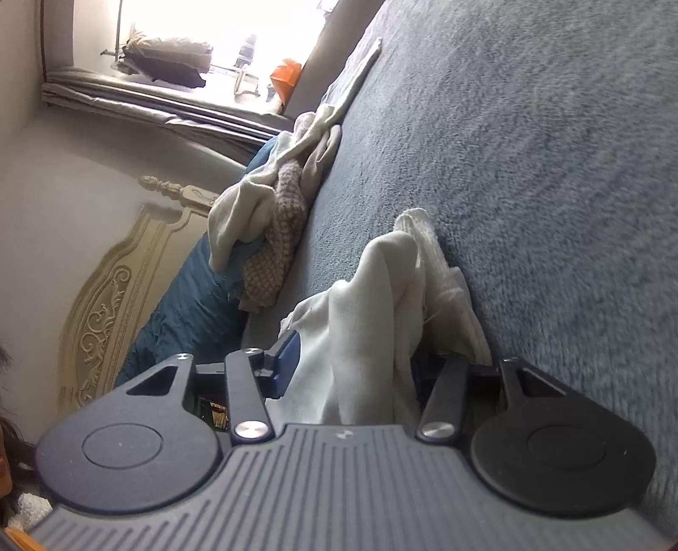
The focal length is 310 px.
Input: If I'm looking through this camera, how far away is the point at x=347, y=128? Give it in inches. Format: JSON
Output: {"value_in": 19.1}
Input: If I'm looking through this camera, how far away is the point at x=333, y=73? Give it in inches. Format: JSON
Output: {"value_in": 63.3}
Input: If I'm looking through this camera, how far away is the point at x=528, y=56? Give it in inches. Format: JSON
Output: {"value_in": 4.8}
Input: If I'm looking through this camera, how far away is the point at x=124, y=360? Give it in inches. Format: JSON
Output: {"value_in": 44.4}
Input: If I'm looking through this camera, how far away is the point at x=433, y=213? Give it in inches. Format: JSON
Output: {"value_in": 7.0}
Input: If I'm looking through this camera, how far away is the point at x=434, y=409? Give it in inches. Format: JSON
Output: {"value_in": 2.5}
